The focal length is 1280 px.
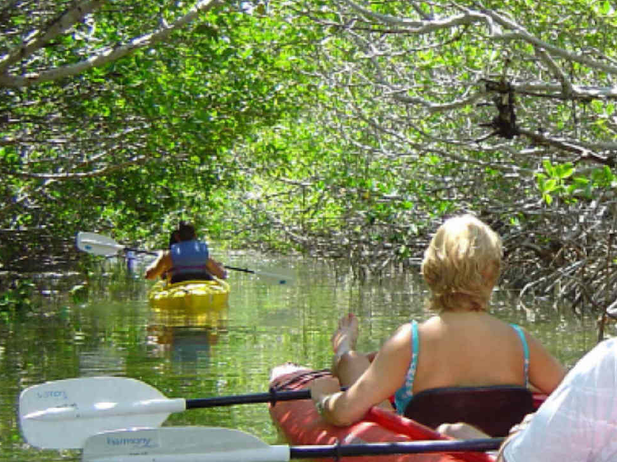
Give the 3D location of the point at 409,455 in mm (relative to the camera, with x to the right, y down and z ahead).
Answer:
(322, 717, 4054)

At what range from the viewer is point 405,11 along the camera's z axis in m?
10.4

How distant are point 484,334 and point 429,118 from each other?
359 inches

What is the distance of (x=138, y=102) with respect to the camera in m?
9.85

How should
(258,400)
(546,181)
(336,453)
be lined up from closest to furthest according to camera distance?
1. (336,453)
2. (258,400)
3. (546,181)

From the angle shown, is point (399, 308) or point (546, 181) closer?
point (546, 181)

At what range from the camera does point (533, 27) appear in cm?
933

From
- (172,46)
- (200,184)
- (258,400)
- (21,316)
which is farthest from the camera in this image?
(200,184)

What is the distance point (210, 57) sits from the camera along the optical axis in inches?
391

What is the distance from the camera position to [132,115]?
10.9 metres

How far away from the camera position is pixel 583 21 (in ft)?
30.4

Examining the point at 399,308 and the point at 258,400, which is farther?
the point at 399,308

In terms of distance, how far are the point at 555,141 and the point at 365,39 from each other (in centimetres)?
381

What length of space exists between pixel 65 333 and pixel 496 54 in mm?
4130

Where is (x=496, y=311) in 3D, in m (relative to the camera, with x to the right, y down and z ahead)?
(1.79, 0.77, 12.13)

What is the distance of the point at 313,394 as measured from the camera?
16.4ft

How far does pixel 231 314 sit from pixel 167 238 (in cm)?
1326

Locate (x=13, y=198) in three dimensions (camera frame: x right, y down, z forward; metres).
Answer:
(-2.87, -0.32, 12.60)

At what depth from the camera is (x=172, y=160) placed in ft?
42.0

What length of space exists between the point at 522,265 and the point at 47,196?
5.87 metres

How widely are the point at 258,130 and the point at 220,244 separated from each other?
16.5 metres

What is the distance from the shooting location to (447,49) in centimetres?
1058

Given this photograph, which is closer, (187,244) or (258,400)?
(258,400)
